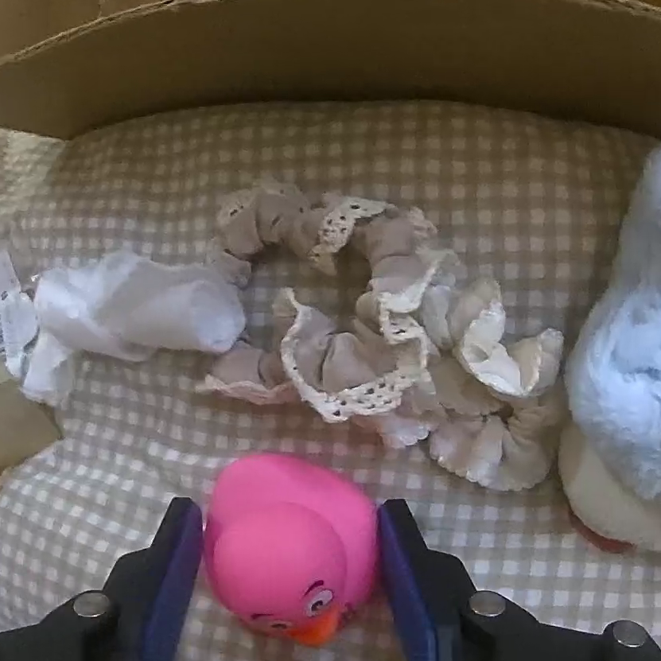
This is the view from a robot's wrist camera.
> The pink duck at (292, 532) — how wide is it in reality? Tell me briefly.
42 mm, roughly.
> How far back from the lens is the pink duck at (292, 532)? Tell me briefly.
It's about 98 mm away.
